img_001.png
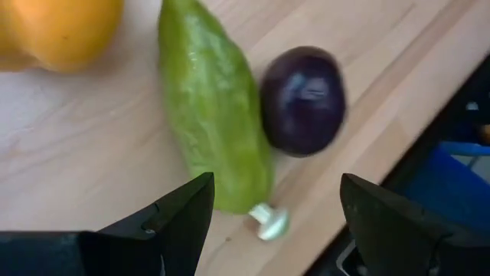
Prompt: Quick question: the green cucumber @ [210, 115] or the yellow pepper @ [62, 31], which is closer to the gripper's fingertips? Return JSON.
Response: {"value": "green cucumber"}

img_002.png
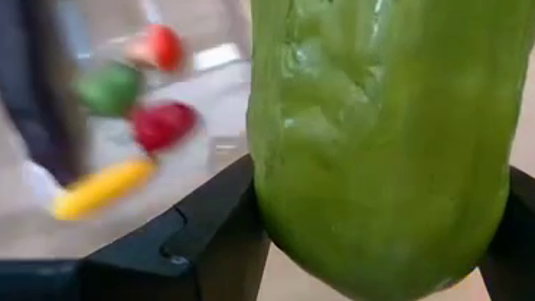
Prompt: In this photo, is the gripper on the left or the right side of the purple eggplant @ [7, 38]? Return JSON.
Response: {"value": "right"}

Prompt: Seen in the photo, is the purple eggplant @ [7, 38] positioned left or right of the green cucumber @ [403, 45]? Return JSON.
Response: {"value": "left"}

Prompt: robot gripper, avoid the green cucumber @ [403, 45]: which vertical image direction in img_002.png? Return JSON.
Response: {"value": "down"}

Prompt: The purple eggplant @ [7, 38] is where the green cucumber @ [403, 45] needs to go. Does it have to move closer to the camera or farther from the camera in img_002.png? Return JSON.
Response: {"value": "farther"}

